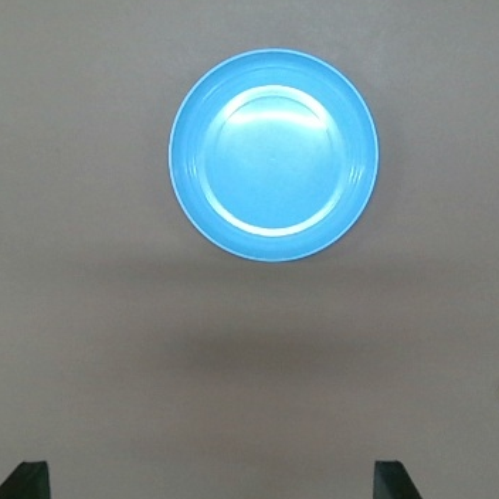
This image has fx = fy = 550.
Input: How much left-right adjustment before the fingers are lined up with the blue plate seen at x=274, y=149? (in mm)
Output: Right by 35 millimetres.
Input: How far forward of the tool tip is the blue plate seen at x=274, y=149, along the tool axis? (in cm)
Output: 38.6 centimetres.
